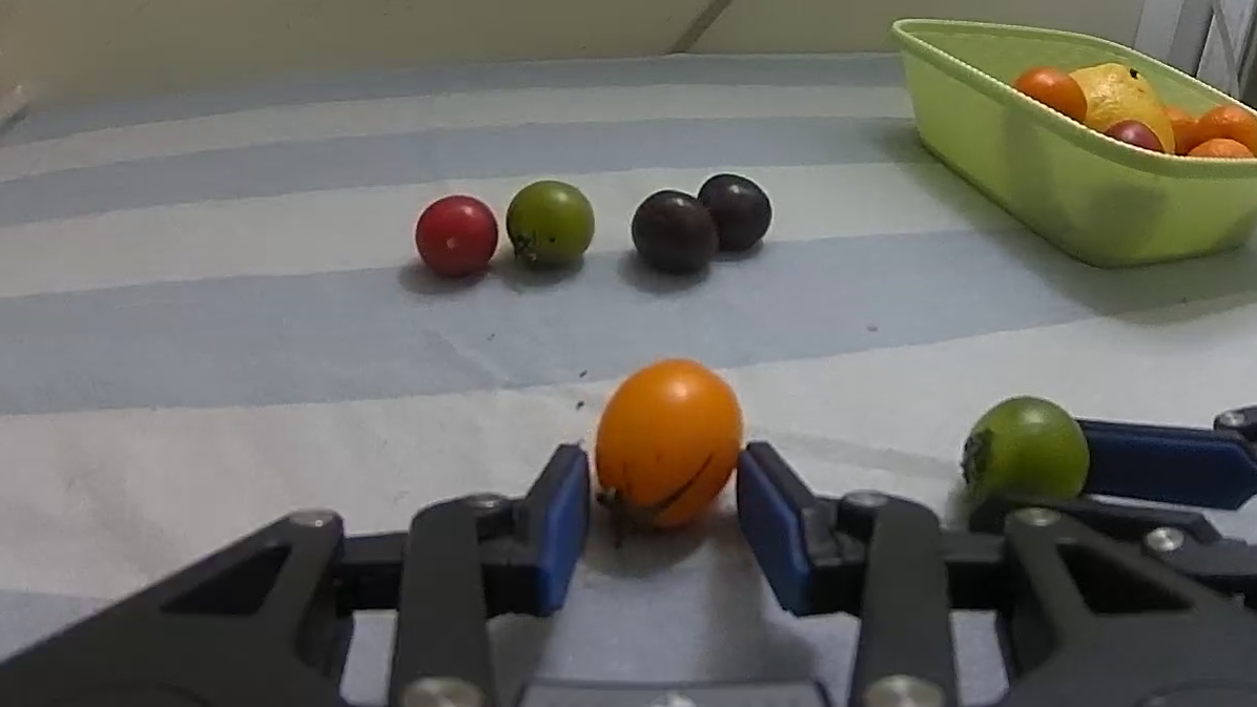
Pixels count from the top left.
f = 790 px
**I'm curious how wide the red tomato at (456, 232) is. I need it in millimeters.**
25mm

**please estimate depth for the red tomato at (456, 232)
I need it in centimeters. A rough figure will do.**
23cm

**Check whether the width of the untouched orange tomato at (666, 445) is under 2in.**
yes

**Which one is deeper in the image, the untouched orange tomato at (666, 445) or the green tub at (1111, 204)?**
the green tub

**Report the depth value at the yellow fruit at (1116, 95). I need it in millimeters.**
275mm

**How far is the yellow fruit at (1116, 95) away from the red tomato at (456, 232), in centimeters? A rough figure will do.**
26cm

